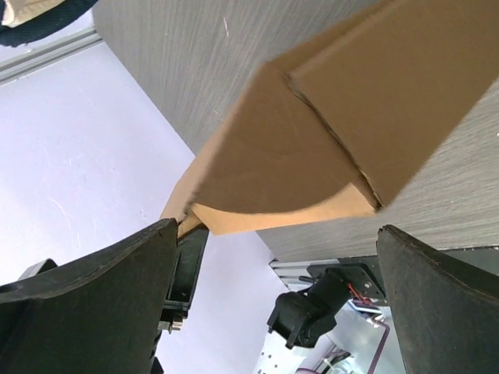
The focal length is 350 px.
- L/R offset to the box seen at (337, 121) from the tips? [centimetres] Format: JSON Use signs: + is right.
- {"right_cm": 2.4}
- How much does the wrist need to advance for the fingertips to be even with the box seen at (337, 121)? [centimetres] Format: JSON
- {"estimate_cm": 2.5}
